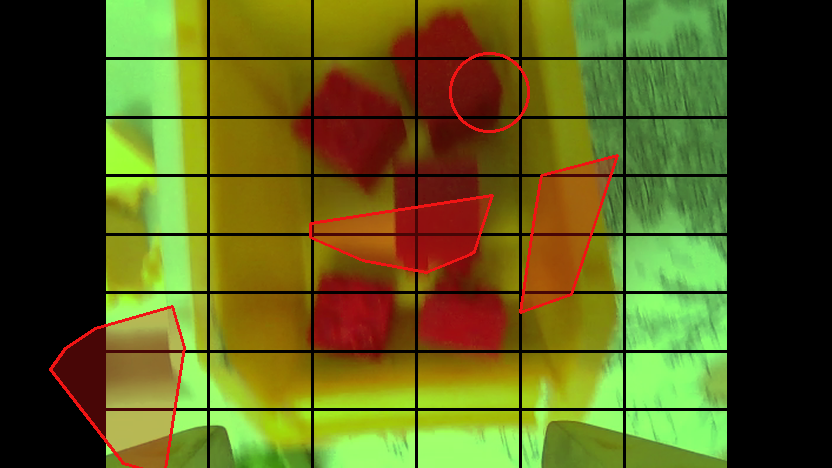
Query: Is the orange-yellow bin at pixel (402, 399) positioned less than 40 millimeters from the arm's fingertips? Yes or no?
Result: no
